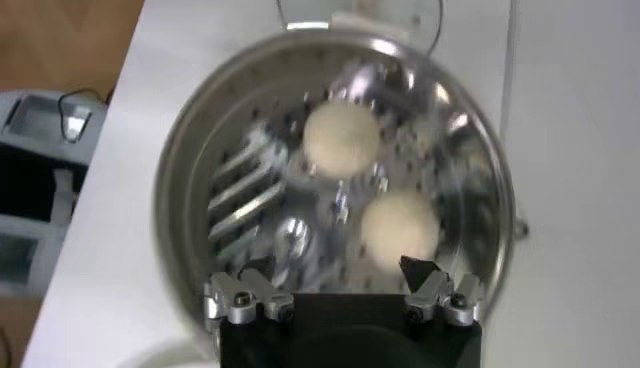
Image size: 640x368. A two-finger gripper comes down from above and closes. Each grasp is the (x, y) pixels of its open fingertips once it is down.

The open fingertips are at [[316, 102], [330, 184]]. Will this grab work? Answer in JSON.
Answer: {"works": true}

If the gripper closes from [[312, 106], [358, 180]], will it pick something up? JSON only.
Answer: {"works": true}

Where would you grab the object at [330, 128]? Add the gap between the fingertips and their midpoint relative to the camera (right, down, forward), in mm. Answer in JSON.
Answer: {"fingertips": [[301, 117], [377, 164]], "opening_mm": 90, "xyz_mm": [16, -45, 330]}

